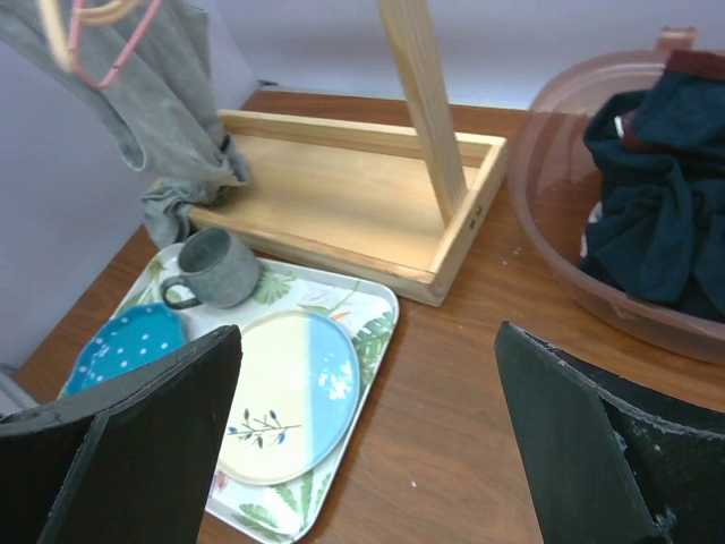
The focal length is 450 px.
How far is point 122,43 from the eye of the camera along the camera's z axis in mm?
525

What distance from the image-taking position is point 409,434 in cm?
46.4

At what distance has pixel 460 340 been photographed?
19.78 inches

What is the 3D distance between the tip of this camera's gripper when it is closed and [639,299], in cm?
30.3

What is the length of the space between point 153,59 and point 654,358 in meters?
0.676

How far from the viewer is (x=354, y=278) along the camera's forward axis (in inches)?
22.65

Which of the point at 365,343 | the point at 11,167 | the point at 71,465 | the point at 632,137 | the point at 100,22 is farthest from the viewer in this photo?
the point at 11,167

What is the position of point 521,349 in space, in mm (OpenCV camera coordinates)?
(42, 20, 125)

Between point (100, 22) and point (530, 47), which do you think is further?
point (530, 47)

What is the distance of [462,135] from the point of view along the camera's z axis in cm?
60.8

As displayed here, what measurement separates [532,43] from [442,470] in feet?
1.874

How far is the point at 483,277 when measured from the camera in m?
0.536

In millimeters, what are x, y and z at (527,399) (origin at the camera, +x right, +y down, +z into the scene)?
(42, 33, 120)

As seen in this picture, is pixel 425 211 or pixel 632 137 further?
pixel 425 211

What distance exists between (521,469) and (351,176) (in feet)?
1.560

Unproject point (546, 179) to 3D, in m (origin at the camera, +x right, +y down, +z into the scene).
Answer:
(0.209, -0.119, 0.531)

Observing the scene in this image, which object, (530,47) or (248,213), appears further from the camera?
(248,213)

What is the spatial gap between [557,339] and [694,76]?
0.865ft

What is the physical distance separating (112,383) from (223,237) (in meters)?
0.523

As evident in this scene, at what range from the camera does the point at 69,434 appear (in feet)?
0.214

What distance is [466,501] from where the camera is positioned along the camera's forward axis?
415 millimetres

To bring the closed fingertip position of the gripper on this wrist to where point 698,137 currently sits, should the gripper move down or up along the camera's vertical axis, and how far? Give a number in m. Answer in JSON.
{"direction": "up", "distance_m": 0.132}

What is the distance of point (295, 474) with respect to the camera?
465 mm

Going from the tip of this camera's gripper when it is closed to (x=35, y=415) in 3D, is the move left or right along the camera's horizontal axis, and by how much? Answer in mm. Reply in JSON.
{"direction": "left", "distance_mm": 55}

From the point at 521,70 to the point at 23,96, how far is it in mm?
748

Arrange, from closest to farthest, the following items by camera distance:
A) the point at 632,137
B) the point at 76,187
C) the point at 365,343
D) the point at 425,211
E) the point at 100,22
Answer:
the point at 100,22 → the point at 632,137 → the point at 365,343 → the point at 425,211 → the point at 76,187

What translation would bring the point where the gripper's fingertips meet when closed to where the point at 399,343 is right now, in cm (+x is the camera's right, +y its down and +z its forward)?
(3.4, 5.8, 37.4)
